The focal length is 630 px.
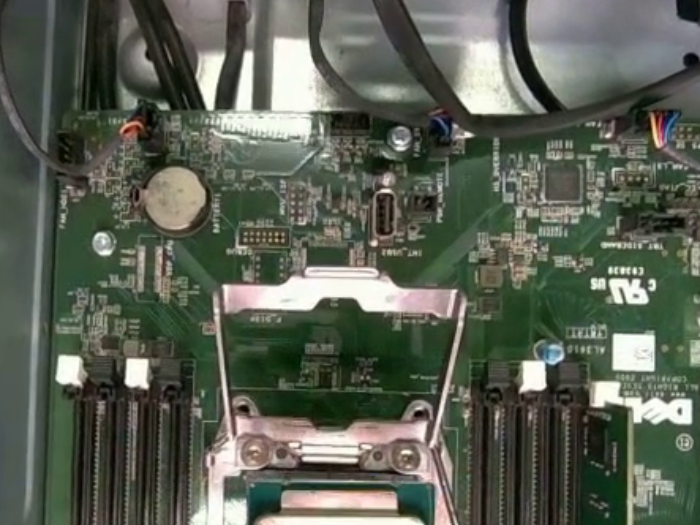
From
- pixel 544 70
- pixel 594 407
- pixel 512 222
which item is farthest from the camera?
pixel 544 70

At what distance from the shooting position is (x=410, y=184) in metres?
0.204

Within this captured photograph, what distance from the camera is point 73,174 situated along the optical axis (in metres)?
0.184

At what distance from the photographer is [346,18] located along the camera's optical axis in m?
0.224

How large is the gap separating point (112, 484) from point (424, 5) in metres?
0.191

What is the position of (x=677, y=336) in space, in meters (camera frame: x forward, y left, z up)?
(0.203, -0.102, -0.023)

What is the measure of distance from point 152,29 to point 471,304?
142 millimetres

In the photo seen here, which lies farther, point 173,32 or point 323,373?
point 173,32

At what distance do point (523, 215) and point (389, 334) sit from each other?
0.057 metres

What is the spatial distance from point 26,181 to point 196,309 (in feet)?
0.210

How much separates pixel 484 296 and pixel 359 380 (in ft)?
0.155

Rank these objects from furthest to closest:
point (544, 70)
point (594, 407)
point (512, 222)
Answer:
point (544, 70)
point (512, 222)
point (594, 407)

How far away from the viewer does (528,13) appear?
22.6 centimetres

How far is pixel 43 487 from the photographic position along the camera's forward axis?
18.4 centimetres

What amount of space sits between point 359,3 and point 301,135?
5.7 cm

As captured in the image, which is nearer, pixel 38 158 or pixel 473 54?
pixel 38 158

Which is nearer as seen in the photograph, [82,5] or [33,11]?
[33,11]

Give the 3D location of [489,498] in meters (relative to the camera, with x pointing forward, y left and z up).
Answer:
(0.192, -0.042, -0.073)

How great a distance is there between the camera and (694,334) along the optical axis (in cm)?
20.3

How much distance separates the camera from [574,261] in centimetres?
20.4

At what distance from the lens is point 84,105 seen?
0.212 m

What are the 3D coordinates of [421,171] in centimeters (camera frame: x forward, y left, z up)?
(20.5, -2.2, 2.9)

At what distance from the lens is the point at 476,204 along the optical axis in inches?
8.05
